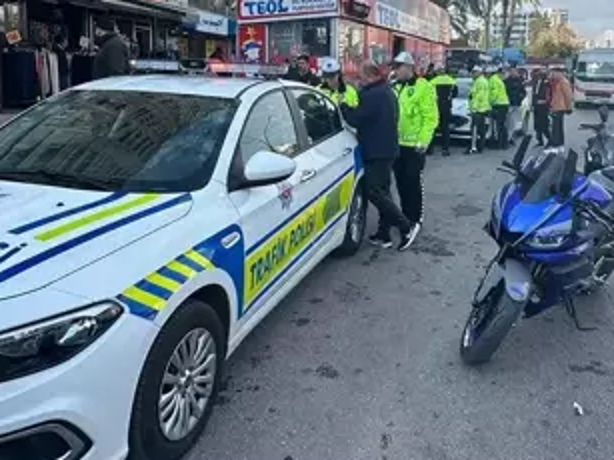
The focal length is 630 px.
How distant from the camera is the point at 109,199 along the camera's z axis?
116 inches

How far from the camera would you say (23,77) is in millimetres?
14843

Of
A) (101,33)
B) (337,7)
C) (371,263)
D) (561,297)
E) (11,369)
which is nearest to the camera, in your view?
(11,369)

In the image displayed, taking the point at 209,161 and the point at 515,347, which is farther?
the point at 515,347

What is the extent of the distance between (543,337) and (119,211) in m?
2.82

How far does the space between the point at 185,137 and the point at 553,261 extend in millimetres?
2260

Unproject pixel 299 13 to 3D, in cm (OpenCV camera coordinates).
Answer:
(-18, -541, 1512)

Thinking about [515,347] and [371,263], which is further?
[371,263]

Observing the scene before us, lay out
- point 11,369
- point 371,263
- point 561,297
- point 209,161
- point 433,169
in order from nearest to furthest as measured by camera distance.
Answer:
point 11,369 < point 209,161 < point 561,297 < point 371,263 < point 433,169

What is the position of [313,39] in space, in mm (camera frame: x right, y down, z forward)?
(170, -4742, 15112)

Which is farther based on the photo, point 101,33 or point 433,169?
point 101,33

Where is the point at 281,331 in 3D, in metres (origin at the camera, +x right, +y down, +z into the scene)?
(-0.15, 0.63, 4.28)

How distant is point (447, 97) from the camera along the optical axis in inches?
471

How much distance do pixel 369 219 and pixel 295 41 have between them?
30.6 feet

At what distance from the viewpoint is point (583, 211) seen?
3.79 meters

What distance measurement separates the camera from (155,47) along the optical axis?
21.8 m

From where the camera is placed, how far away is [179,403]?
2886 mm

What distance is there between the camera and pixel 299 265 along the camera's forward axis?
428 centimetres

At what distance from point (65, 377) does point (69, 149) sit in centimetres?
160

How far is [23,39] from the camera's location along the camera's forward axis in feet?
54.9

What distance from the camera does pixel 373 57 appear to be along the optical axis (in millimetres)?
5989

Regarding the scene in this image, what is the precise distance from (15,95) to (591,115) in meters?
18.3

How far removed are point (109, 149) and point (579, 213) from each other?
276 cm
